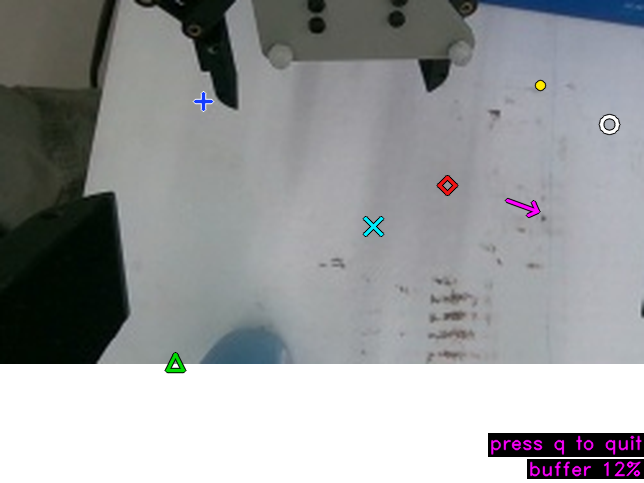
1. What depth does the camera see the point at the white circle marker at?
Approx. 0.374 m.
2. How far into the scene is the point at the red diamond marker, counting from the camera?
Approx. 0.363 m.
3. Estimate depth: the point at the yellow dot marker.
Approx. 0.377 m.
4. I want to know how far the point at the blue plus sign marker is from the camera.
Approx. 0.368 m.
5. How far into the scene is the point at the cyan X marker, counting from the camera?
Approx. 0.357 m.
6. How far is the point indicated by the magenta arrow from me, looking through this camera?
Approx. 0.363 m.
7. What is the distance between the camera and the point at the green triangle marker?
Approx. 0.340 m.
